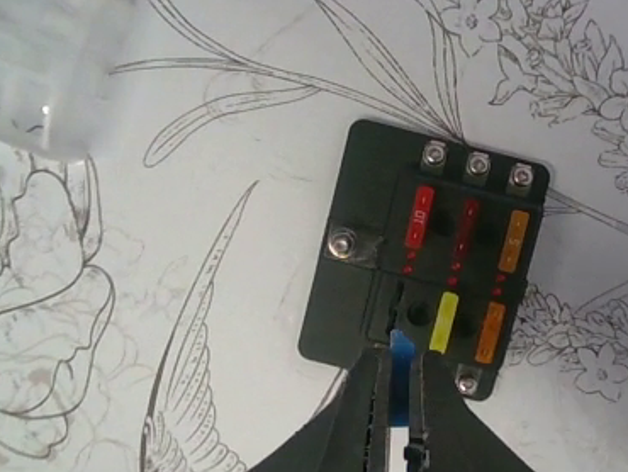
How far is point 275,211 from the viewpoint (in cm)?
23.9

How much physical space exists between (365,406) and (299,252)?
13.6 centimetres

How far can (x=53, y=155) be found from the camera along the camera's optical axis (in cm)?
25.0

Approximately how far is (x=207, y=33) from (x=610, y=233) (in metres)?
0.155

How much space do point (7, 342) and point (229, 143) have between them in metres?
0.109

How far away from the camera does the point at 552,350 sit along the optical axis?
0.742 ft

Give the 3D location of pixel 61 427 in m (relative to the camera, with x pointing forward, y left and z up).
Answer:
(0.253, 0.092, -0.070)

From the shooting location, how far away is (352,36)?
0.765ft

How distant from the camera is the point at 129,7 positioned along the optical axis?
244 millimetres

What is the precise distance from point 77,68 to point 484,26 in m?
0.141

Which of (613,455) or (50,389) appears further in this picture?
(50,389)

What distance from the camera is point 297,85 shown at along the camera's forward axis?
236 mm

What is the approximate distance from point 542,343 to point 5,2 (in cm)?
22.1

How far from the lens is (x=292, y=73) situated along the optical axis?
0.237 m

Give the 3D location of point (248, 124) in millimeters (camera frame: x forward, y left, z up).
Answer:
(239, 22, 38)

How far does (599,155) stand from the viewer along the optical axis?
0.222 meters

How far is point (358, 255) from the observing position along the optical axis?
0.757 ft

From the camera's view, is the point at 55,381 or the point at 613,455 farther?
the point at 55,381

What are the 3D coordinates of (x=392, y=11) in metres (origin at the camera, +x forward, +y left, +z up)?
(0.231, -0.027, 0.076)

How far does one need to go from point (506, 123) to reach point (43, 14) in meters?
0.164
